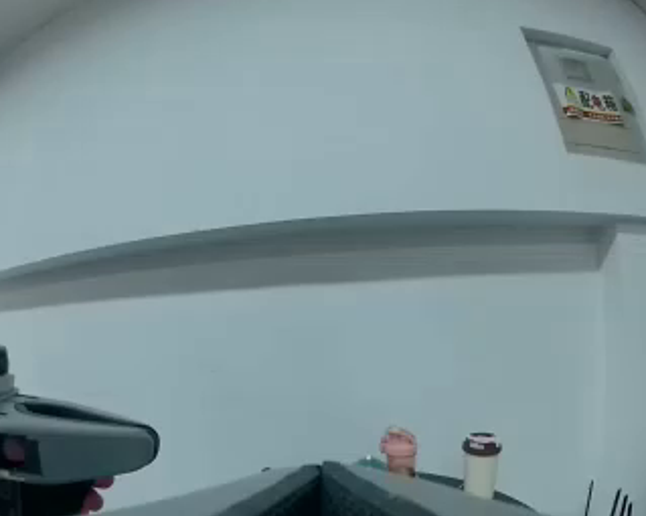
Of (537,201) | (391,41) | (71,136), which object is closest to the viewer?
(537,201)

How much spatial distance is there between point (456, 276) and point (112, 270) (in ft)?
4.105

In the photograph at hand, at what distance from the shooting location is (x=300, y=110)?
3.032 feet

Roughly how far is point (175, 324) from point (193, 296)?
0.397ft

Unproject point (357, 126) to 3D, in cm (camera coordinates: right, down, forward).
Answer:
(10.0, -39.1, 89.2)

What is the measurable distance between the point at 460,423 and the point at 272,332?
0.671 m

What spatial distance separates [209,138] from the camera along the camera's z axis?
93.7 centimetres

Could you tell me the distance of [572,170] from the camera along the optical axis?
2.639 ft

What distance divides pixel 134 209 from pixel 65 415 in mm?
914

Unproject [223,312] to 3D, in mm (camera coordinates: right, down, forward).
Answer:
(-331, 175, 972)

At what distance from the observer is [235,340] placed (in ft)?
3.103

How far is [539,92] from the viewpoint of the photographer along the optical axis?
88.1 cm

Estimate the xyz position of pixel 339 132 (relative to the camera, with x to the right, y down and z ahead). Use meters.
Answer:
(0.047, -0.371, 0.893)

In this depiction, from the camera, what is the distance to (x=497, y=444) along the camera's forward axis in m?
0.537

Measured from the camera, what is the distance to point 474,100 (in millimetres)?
886

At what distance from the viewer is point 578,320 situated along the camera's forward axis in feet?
2.771

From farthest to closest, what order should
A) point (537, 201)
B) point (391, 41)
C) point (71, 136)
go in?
point (71, 136) > point (391, 41) > point (537, 201)

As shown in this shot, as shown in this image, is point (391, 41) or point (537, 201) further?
point (391, 41)

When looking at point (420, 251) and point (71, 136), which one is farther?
point (71, 136)

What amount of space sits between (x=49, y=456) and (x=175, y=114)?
3.714 ft

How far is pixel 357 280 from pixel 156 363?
2.492 ft

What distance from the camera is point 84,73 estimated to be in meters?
1.132
